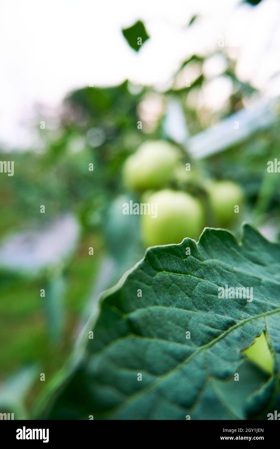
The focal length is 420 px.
Report the depth value at the blurred leaf located at column 55, row 306.

52.0 centimeters

camera to the unripe tomato located at column 172, row 218 distance pls

36.4 centimeters

Tell me the distance between the camera and point column 166, row 173.

43.3 centimeters

Quick check: how far is the blurred leaf located at column 55, row 306 from the unripe tomato located at column 172, row 218?

23.0 centimeters

Point column 169, row 215 and point column 253, row 279: which of them is farther from the lens?

point column 169, row 215

I need the actual distance from point column 166, row 173 to point column 169, row 215, not the on-screen one.

8.0 centimeters

Could you work out the distance between point column 253, row 279 and point column 180, row 350?

5.7 centimeters

I'm checking: point column 180, row 350 further than 10 centimeters from the camera? (yes/no)

yes

